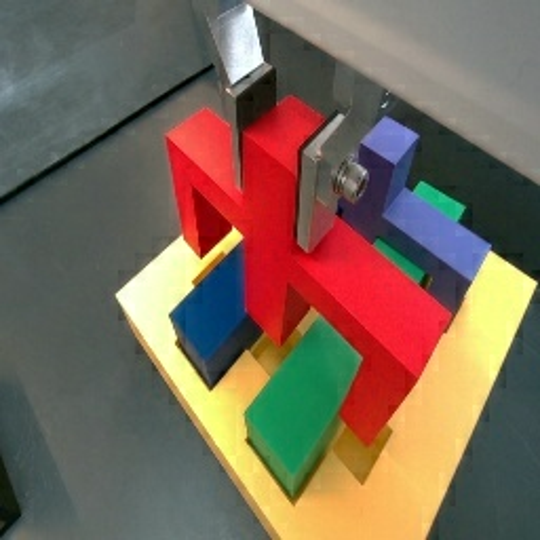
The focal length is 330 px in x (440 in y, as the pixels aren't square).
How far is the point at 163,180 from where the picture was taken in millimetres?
391

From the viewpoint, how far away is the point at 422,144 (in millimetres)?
348

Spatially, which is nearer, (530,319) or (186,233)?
(186,233)

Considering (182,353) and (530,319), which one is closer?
(182,353)

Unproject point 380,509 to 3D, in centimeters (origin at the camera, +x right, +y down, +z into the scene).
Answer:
(6.5, 10.0, 18.2)

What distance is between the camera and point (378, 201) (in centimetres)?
22.5

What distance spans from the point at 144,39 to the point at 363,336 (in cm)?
46.5

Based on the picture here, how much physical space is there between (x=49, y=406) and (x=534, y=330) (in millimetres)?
420

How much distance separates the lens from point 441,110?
65mm

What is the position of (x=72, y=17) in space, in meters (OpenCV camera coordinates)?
(-0.245, -0.242, 0.417)

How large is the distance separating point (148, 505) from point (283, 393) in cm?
12.9

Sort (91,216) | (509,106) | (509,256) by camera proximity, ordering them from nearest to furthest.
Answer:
(509,106)
(509,256)
(91,216)

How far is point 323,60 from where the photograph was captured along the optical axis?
15.43 inches

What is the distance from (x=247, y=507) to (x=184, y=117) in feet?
1.212

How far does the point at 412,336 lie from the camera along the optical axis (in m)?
0.131

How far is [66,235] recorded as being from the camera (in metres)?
0.355

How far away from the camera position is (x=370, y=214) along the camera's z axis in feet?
0.774

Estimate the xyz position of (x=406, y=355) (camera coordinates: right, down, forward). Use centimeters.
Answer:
(5.5, 2.5, 12.7)

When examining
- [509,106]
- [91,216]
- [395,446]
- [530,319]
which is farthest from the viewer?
[91,216]

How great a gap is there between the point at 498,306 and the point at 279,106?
0.675 feet

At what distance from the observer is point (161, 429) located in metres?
0.258

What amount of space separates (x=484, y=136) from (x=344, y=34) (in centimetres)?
3.3

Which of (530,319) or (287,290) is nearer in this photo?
(287,290)
